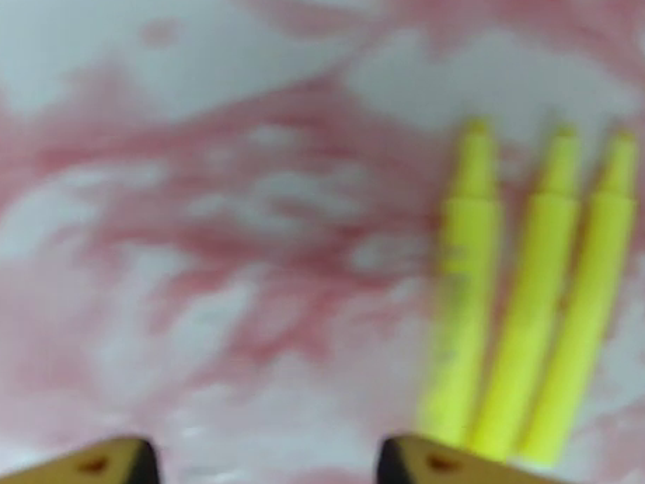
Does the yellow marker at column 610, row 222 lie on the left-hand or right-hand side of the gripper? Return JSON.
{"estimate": "right"}
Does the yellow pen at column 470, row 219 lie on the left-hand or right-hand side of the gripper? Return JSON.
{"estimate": "right"}
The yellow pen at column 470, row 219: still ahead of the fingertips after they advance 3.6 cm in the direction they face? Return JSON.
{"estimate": true}
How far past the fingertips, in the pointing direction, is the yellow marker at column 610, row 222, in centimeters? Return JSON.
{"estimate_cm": 8}
